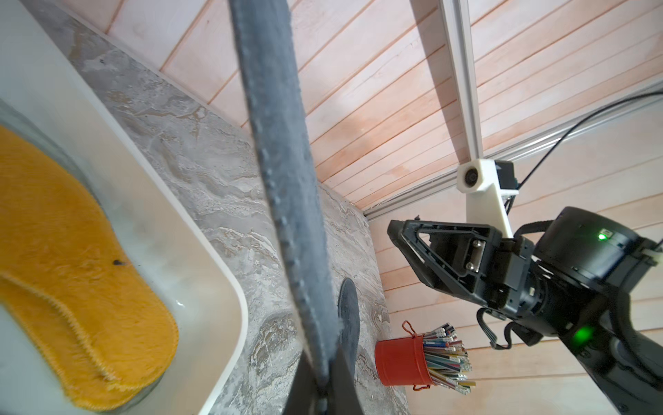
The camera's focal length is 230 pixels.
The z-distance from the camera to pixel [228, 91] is 390 millimetres.
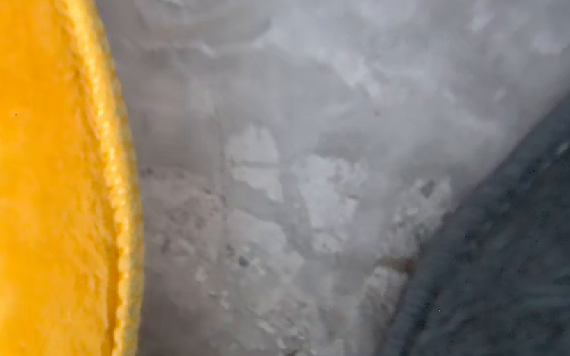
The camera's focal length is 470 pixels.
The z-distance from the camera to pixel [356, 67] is 114 millimetres.
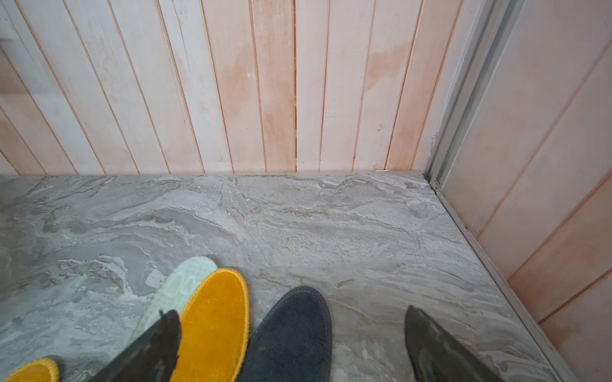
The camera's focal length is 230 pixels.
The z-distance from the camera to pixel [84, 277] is 291 millimetres.
